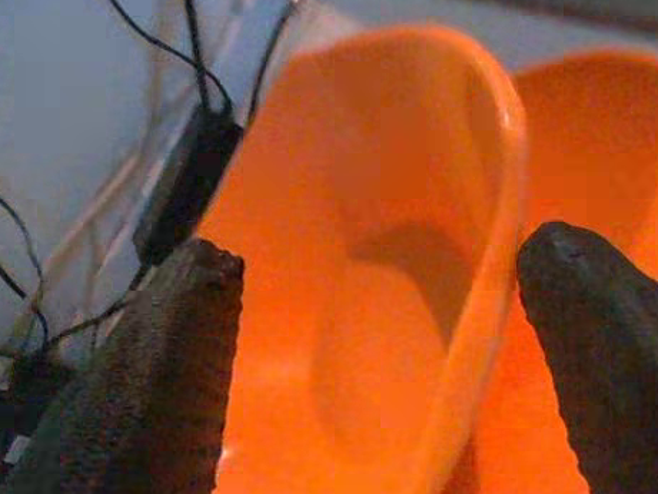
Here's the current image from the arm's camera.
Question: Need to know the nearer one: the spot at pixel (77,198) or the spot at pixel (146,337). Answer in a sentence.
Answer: The spot at pixel (146,337) is the nearer one.

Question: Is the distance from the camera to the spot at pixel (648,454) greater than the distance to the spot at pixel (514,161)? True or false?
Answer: false

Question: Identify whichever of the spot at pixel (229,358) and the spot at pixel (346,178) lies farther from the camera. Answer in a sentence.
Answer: I'd go with the spot at pixel (346,178).

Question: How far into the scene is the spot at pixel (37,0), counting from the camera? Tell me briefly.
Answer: Estimated at 39.4cm.

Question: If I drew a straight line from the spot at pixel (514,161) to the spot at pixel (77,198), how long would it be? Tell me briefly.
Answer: Approximately 44.0cm.

